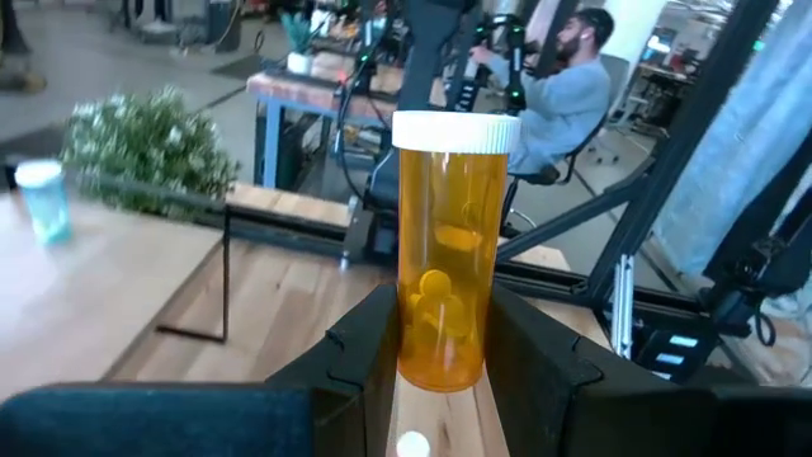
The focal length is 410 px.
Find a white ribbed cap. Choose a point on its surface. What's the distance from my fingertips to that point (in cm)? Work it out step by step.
Where the fingertips would meet: pixel (446, 303), depth ≈ 11.0 cm
White ribbed cap: pixel (426, 131), depth ≈ 8.4 cm
Ahead = object depth - fingertip depth = 8.4 - 11.0 = -2.6 cm
Right of the fingertips ≈ -0.6 cm
Down from the fingertips ≈ -4.0 cm
Distance = √(ahead² + right² + down²) = √((-2.6)² + (-0.6)² + (-4.0)²) = 4.8 cm
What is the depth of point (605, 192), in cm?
58.5
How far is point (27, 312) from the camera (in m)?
0.273
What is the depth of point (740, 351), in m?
2.033
